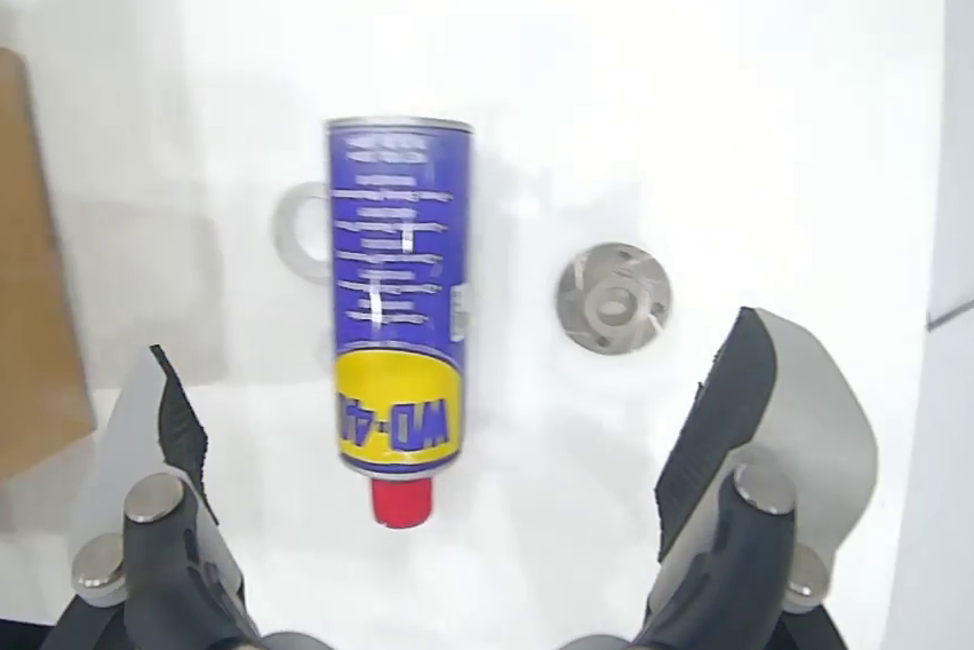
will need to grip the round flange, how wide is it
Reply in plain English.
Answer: Probably around 5.6 centimetres.
